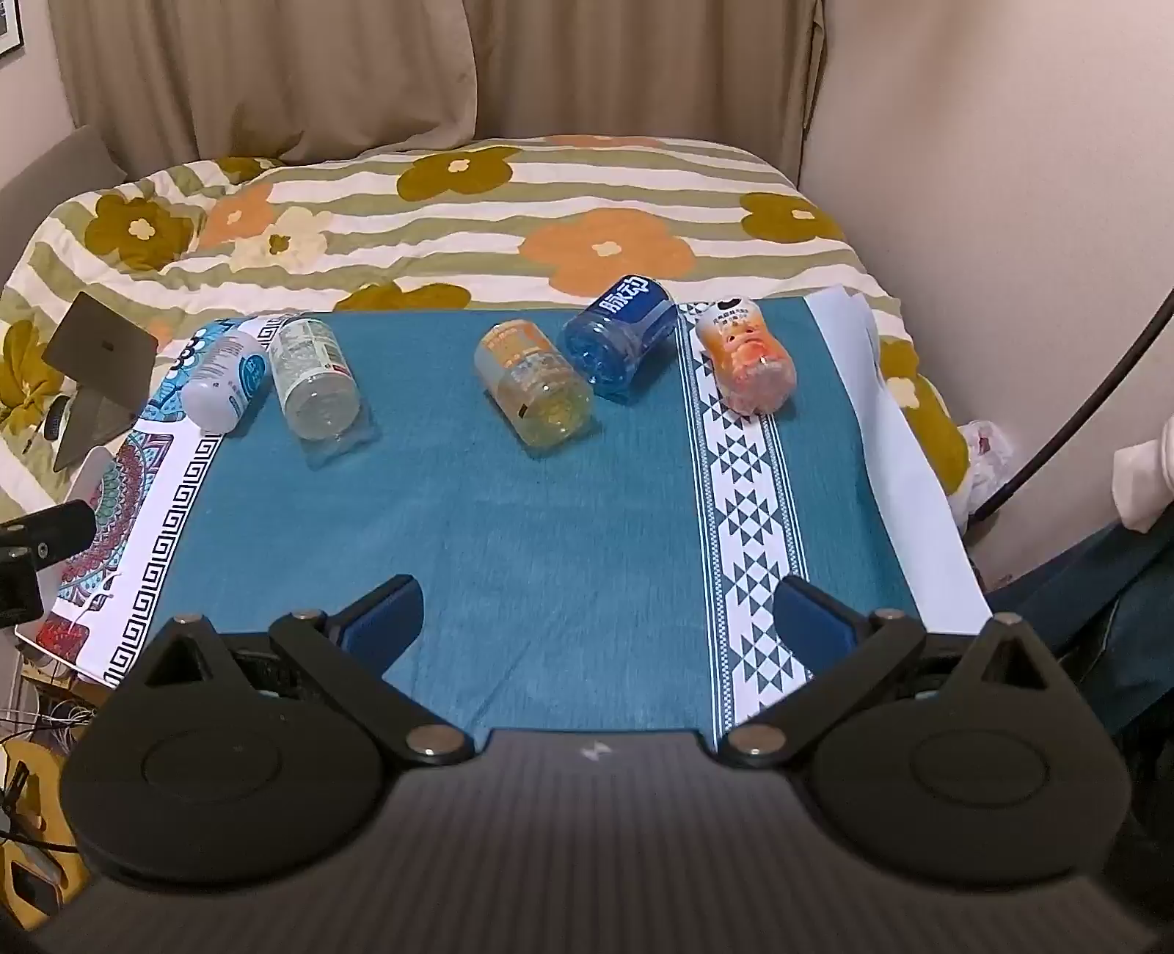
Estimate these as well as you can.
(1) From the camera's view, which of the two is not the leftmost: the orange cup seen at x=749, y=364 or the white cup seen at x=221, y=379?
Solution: the orange cup
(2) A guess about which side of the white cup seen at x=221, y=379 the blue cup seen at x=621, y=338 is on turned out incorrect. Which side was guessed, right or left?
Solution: left
